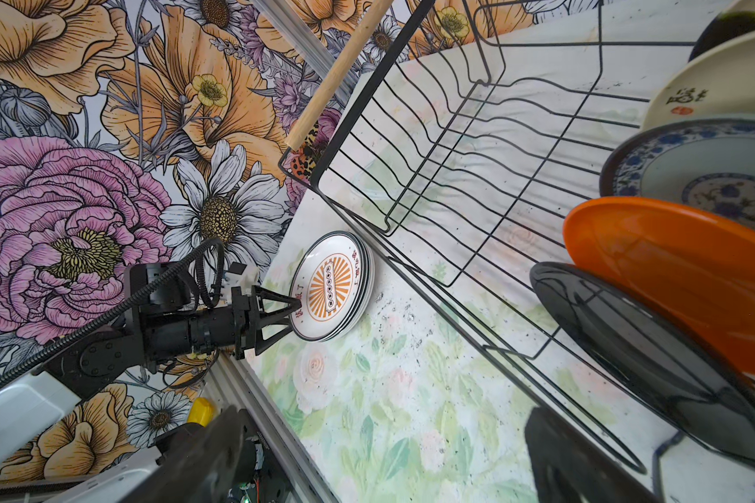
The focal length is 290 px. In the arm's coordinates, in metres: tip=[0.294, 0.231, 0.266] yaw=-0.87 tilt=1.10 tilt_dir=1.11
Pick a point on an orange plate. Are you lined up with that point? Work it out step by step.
Orange plate: pixel (698, 288)
Spot straight below the gripper: (549, 422)
Error right in the picture ≈ 0.122 m
Error up in the picture ≈ 0.074 m
Picture right, in the arm's axes = (cos(yaw), sin(yaw)) = (cos(-0.87), sin(-0.87)) = (0.645, -0.764)
Picture up, in the arm's axes = (-sin(yaw), cos(yaw)) = (0.764, 0.645)
Move = error right × picture right + error up × picture up = 0.122 × (0.645, -0.764) + 0.074 × (0.764, 0.645) = (0.135, -0.045) m
New position = tip + move = (0.294, 0.231) + (0.135, -0.045) = (0.429, 0.186) m
Length of the move = √(0.135² + (-0.045)²) = 0.142 m
Lined up (within 0.02 m)? 0.142 ≥ 0.02, so no
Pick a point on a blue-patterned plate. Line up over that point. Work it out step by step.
Blue-patterned plate: pixel (719, 171)
Spot straight below the gripper: (549, 422)
Error right in the picture ≈ 0.151 m
Error up in the picture ≈ 0.133 m
Picture right, in the arm's axes = (cos(yaw), sin(yaw)) = (cos(-0.87), sin(-0.87)) = (0.645, -0.764)
Picture up, in the arm's axes = (-sin(yaw), cos(yaw)) = (0.764, 0.645)
Move = error right × picture right + error up × picture up = 0.151 × (0.645, -0.764) + 0.133 × (0.764, 0.645) = (0.199, -0.030) m
New position = tip + move = (0.294, 0.231) + (0.199, -0.030) = (0.493, 0.201) m
Length of the move = √(0.199² + (-0.030)²) = 0.201 m
Lined up before moving (within 0.02 m)? 0.201 ≥ 0.02, so no
